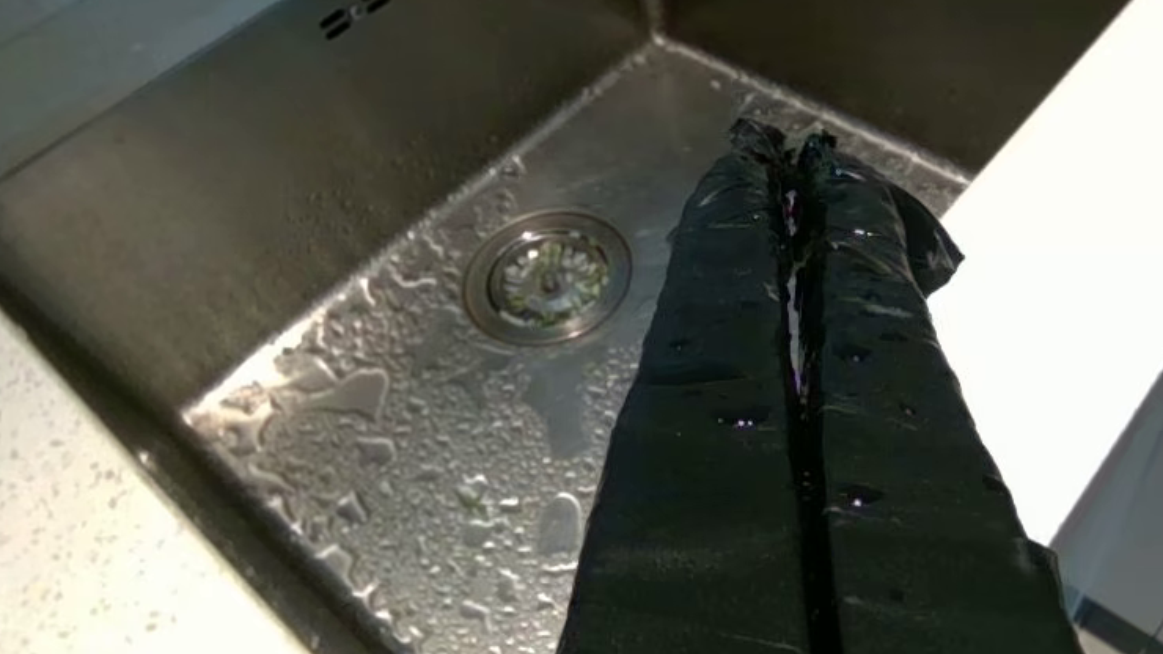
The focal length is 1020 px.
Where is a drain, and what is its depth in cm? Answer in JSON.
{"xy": [550, 268], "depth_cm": 71.8}
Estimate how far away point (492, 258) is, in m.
0.729
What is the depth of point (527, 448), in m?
0.624
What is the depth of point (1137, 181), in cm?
40.9
